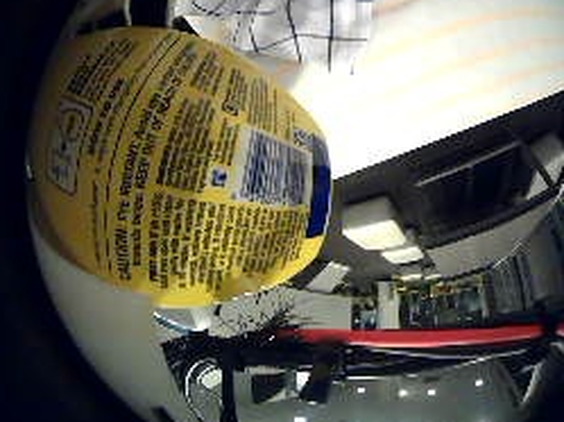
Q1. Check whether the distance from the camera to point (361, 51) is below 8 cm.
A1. no

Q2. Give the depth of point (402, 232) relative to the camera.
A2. Close to 132.8 cm.

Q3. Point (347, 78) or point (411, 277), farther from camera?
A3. Probably point (411, 277).

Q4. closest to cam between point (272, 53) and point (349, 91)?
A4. That's point (272, 53).

